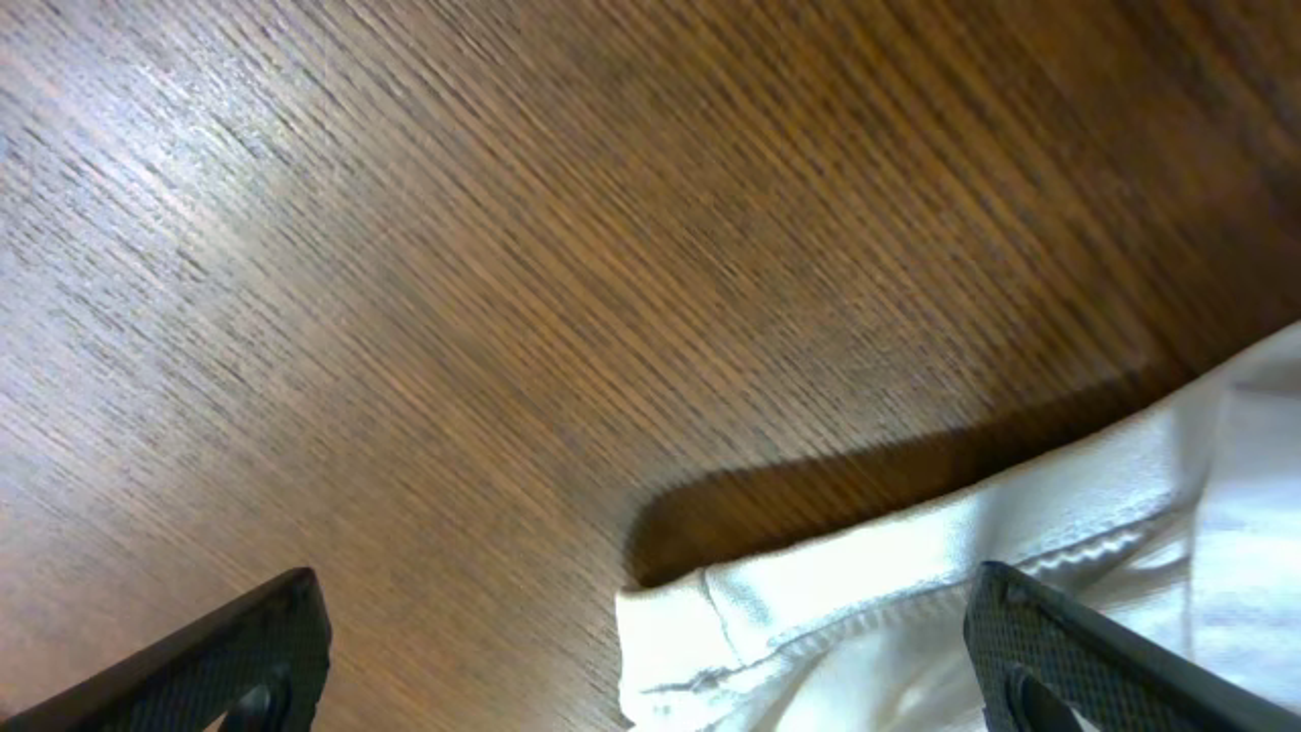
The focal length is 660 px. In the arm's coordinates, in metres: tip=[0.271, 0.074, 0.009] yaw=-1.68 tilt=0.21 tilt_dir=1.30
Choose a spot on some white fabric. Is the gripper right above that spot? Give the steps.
White fabric: pixel (801, 639)
Spot straight below the gripper: (672, 516)
Offset right in the image ≈ 0.025 m
Offset up in the image ≈ -0.023 m
Image right, in the arm's axes = (cos(yaw), sin(yaw)) = (cos(-1.68), sin(-1.68)) = (-0.109, -0.994)
Image up, in the arm's axes = (-sin(yaw), cos(yaw)) = (0.994, -0.109)
Move = offset right × image right + offset up × image up = 0.025 × (-0.109, -0.994) + (-0.023) × (0.994, -0.109) = (-0.026, -0.022) m
Target = tip + move = (0.271, 0.074) + (-0.026, -0.022) = (0.245, 0.052) m
Length of the move = √((-0.026)² + (-0.022)²) = 0.034 m
Lined up (within 0.02 m)? 0.034 ≥ 0.02, so no
